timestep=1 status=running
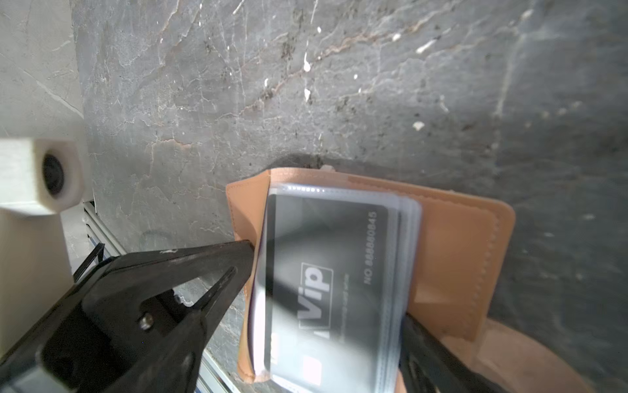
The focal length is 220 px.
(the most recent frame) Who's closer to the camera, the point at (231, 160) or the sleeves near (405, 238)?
sleeves near (405, 238)
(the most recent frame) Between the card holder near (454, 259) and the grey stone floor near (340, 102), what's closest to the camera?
card holder
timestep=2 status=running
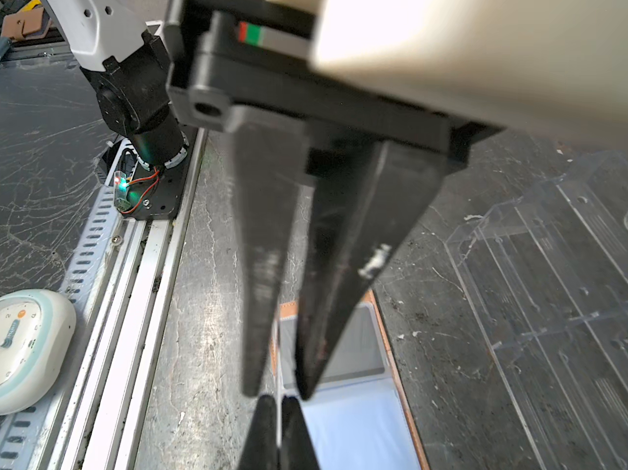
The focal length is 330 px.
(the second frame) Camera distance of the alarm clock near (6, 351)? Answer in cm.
26.8
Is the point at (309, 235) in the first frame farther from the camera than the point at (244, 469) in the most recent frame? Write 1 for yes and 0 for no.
1
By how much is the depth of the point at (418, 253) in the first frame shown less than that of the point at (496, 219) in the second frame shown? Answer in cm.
28.1
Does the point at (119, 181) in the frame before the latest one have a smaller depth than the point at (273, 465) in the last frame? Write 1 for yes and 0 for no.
0
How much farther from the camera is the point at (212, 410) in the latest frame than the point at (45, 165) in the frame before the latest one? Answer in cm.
18.7
